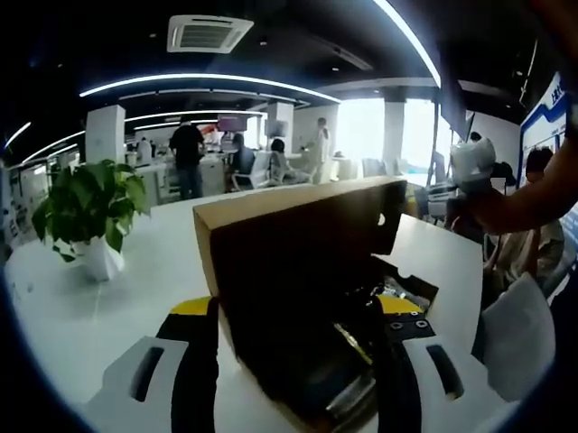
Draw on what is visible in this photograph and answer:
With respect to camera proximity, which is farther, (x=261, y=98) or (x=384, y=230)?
(x=261, y=98)

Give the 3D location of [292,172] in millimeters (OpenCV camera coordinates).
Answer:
(-75, -739, 3289)

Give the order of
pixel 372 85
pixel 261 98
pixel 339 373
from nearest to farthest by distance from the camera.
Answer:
pixel 339 373, pixel 372 85, pixel 261 98

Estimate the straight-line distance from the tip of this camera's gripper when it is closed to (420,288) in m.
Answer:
0.272

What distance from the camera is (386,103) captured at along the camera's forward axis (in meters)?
4.153

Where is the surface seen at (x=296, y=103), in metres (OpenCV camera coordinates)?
(0.008, -3.943, 5.917)

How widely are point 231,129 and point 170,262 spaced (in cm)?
311.2

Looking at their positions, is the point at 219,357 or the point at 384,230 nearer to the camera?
the point at 219,357

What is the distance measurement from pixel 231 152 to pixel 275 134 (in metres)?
1.119

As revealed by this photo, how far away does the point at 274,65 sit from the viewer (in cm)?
336.5

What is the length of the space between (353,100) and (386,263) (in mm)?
5969

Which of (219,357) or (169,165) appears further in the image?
(169,165)

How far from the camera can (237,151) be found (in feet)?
8.835

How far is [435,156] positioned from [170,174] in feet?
10.438

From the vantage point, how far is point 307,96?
17.550ft

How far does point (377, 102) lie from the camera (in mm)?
4328

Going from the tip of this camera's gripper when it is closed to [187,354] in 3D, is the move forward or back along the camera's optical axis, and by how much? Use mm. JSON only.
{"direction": "back", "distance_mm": 77}

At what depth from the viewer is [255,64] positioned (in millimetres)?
3226

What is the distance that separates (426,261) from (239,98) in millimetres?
6659

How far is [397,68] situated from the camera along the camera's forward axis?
2.596 metres

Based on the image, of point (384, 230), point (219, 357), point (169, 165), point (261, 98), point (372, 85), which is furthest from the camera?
point (261, 98)

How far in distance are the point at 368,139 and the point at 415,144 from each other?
4.581 feet

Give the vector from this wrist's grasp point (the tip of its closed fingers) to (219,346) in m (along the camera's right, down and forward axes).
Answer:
(-0.118, 0.158, 0.105)

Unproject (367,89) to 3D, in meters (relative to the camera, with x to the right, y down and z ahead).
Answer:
(1.881, -3.335, 4.026)

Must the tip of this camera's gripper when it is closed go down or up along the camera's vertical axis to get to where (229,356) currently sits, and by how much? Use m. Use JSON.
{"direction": "down", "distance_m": 0.164}

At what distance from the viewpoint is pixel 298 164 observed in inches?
149.82

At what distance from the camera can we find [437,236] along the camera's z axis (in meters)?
0.619
